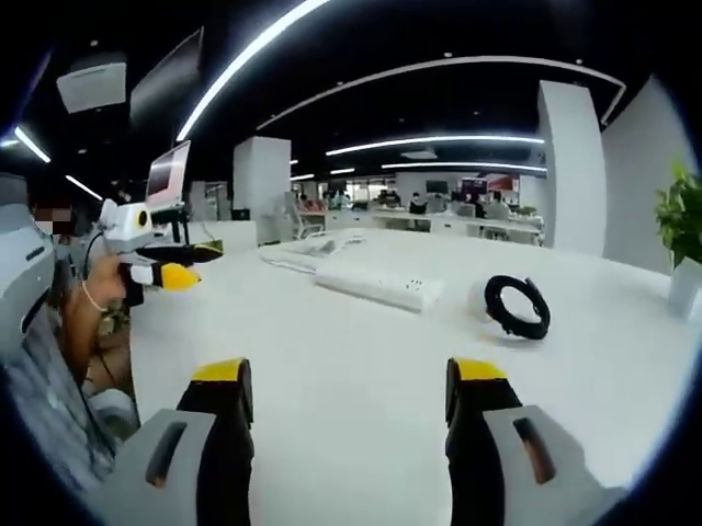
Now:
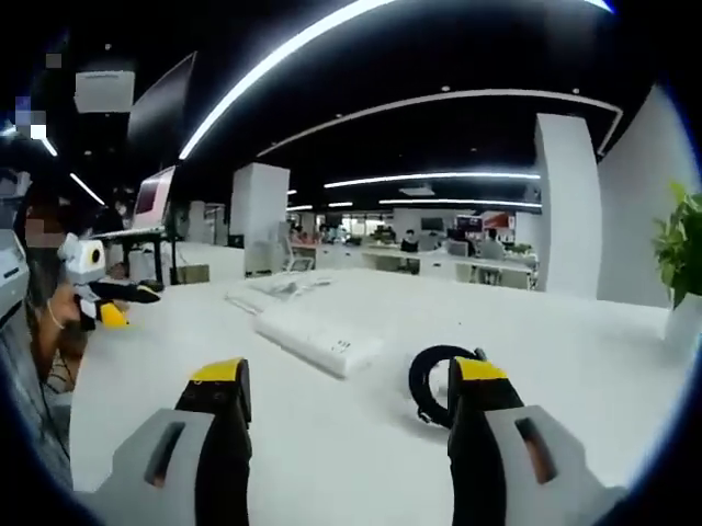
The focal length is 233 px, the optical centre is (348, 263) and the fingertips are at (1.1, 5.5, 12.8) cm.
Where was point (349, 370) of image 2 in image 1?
[425, 305]
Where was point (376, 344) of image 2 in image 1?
[438, 284]
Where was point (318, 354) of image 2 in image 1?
[392, 294]
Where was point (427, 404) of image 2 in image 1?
[509, 321]
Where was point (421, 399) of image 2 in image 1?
[501, 316]
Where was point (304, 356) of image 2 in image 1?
[376, 298]
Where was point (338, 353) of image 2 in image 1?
[413, 290]
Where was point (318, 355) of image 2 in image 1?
[392, 295]
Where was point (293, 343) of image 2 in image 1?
[363, 289]
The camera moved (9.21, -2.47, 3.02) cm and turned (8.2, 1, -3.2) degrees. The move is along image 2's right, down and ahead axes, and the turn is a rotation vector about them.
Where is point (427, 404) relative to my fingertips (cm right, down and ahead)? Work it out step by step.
Same point in image 1: (509, 321)
Lens distortion: too large to triangulate
Estimated depth ≈ 16.1 cm
Right of the camera ≈ 6.6 cm
Down from the camera ≈ 11.9 cm
Offset = (right, down, depth) - fingertips = (6.6, 11.9, 16.1) - (1.1, 5.5, 12.8) = (5.5, 6.4, 3.3) cm
Between the fingers? no
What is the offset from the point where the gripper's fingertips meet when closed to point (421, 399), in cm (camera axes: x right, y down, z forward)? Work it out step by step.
Same point in image 1: (501, 316)
Lens distortion: too large to triangulate
Estimated depth ≈ 16.6 cm
Right of the camera ≈ 6.2 cm
Down from the camera ≈ 11.6 cm
Offset = (right, down, depth) - fingertips = (6.2, 11.6, 16.6) - (1.1, 5.5, 12.8) = (5.1, 6.1, 3.8) cm
Between the fingers? no
